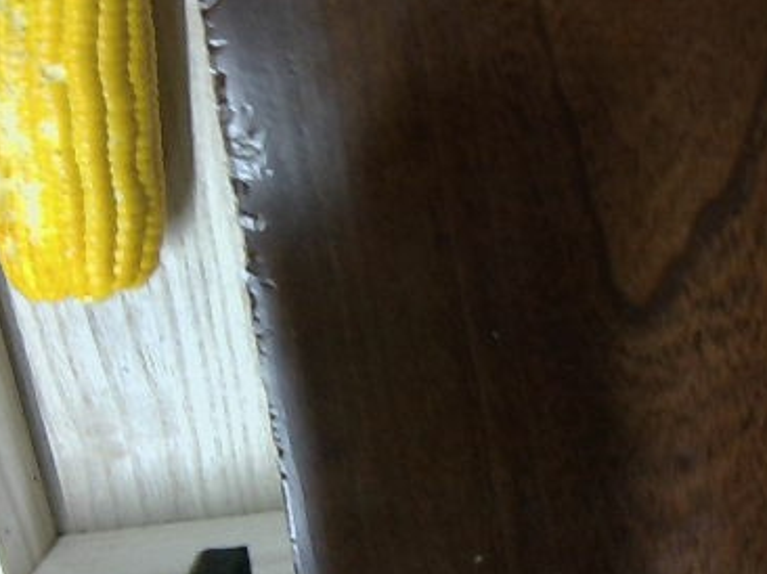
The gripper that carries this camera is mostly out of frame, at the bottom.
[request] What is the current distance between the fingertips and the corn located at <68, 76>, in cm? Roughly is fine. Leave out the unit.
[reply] 20
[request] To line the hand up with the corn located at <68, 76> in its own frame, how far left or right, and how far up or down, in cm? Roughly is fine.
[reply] 13 to the left, 8 up
